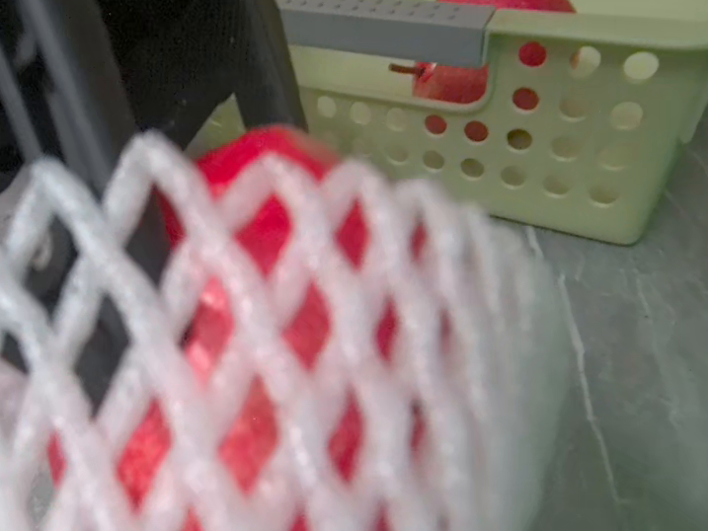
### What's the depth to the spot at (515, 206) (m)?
0.277m

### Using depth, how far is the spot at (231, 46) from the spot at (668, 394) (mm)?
171mm

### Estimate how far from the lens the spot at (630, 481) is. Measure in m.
0.212m

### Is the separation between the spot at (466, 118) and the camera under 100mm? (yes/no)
no

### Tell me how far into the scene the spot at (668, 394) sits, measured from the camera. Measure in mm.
232mm

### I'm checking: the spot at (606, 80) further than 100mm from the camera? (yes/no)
yes

